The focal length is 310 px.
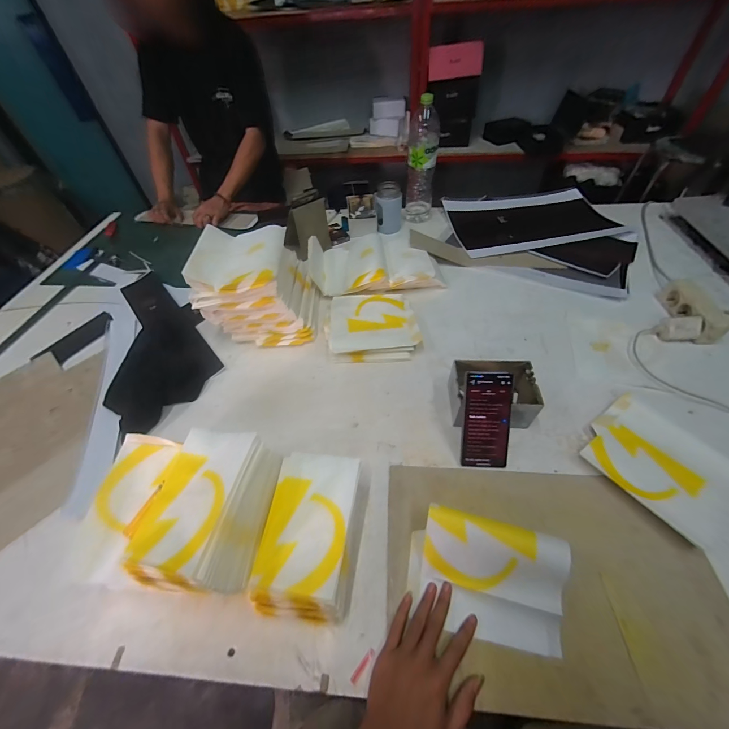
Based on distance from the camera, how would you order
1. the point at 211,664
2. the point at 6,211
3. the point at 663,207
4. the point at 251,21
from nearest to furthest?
the point at 211,664
the point at 663,207
the point at 251,21
the point at 6,211

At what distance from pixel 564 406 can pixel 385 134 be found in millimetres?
1695

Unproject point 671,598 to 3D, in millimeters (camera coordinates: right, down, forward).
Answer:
(407, 310, 417)

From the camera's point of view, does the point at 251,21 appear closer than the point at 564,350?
No

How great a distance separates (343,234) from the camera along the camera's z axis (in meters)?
0.989

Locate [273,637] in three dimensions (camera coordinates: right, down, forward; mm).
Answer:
(-120, 357, 413)

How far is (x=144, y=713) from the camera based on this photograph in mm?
852

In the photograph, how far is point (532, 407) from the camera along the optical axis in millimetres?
523

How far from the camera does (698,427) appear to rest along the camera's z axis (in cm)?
55.2

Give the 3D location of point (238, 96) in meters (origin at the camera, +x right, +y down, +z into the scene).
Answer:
(-0.418, -0.887, 1.044)

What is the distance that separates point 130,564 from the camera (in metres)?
0.367

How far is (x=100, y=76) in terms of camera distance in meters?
1.749

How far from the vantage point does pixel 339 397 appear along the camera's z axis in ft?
2.104

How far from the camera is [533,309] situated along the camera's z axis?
0.736 meters

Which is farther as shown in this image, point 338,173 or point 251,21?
point 338,173

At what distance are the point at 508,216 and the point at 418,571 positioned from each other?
1027 millimetres

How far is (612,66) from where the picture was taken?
1431mm

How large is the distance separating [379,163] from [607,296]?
1493 millimetres

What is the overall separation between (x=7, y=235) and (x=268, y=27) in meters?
1.535

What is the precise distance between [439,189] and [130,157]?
2.023 meters

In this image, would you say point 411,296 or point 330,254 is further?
point 330,254

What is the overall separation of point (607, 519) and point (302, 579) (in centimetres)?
45.0

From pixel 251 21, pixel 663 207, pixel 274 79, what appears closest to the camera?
pixel 663 207
